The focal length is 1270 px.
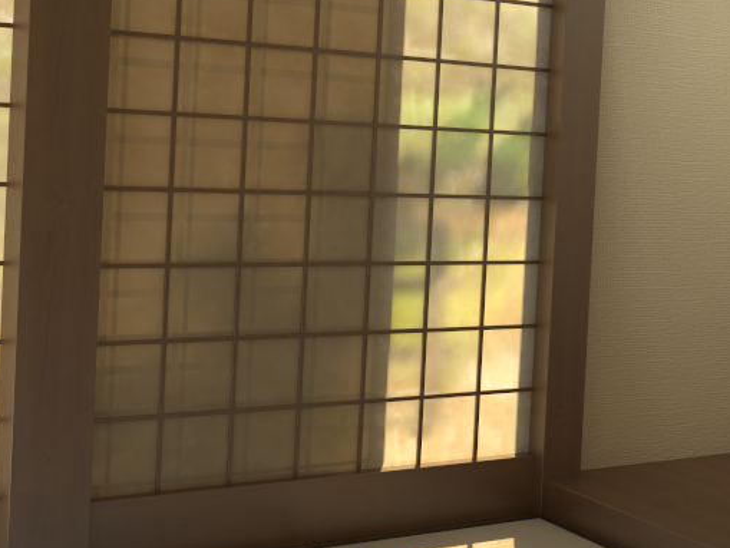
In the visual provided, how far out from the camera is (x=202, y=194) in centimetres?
425

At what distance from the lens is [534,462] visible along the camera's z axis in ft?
16.5

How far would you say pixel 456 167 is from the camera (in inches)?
187

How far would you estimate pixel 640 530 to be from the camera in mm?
4539

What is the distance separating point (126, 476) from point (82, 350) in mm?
489

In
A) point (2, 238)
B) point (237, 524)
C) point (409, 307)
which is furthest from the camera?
point (409, 307)

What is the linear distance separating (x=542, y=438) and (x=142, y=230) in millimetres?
1808

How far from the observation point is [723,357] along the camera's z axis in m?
5.52

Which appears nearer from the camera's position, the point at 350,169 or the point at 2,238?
the point at 2,238

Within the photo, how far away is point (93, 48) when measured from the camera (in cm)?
391

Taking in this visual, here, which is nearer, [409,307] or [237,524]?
[237,524]

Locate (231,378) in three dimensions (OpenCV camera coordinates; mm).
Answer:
(-453, 351, 4381)

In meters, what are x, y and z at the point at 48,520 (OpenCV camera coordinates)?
(-0.98, 0.76, 4.03)

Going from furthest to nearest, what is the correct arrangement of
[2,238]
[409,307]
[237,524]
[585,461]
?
[585,461] → [409,307] → [237,524] → [2,238]

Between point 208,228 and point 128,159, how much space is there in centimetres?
36

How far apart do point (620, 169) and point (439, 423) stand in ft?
4.16

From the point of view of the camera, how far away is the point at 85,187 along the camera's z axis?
396 centimetres

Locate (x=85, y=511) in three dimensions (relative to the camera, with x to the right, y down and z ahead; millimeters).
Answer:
(-876, 740, 4084)

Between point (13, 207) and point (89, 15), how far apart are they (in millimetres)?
637

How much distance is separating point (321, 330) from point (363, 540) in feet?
2.48

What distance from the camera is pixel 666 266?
5.29 metres

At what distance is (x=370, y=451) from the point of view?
4.69 meters

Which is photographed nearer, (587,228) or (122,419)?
(122,419)
